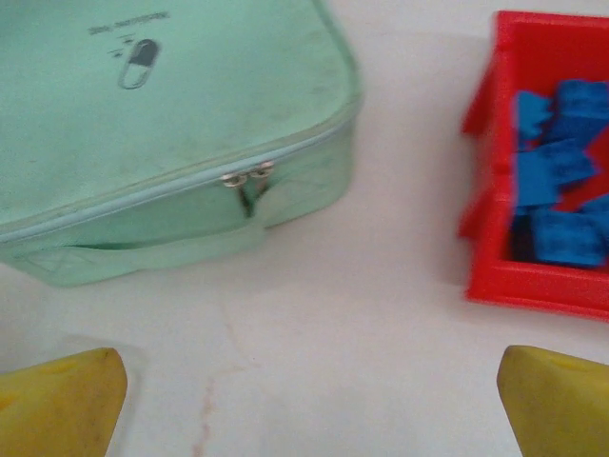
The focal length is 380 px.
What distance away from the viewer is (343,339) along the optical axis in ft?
0.78

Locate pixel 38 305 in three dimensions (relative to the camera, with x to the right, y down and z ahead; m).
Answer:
(-0.191, 0.055, 0.265)

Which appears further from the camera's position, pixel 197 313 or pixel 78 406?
pixel 197 313

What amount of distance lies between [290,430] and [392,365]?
0.07m

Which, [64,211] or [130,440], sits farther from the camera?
[130,440]

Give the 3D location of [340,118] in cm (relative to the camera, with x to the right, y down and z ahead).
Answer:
(1.9, -5.9, 20.3)

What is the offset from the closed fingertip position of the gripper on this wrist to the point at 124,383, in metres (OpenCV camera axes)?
(-0.048, 0.005, 0.002)

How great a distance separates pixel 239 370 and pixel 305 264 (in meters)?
0.08

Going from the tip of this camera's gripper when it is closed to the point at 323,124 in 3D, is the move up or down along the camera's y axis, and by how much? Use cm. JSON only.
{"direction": "up", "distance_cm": 9.0}

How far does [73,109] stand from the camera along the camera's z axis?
0.746 feet

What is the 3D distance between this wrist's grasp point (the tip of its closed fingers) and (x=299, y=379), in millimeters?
147

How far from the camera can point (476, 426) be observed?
21.0cm

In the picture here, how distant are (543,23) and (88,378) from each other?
295mm

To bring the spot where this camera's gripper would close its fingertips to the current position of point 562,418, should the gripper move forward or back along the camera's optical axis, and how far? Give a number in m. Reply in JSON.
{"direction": "back", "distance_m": 0.021}

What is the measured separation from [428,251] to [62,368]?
0.22 m

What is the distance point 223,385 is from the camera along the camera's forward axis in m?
0.23

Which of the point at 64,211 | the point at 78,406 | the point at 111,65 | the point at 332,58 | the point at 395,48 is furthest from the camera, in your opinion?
the point at 395,48

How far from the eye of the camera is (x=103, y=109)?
22.6cm

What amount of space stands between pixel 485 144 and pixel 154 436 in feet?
0.89

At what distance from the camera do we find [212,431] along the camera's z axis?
22.0 centimetres

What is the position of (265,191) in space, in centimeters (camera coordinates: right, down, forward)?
(-2.3, -2.1, 22.1)

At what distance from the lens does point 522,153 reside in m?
0.24

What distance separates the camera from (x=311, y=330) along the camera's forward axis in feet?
0.79

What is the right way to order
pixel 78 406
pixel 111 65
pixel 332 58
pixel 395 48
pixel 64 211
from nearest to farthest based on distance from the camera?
1. pixel 78 406
2. pixel 64 211
3. pixel 332 58
4. pixel 111 65
5. pixel 395 48

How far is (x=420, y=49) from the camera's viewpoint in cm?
34.0

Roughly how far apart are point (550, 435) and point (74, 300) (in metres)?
0.28

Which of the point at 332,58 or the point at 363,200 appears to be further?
the point at 363,200
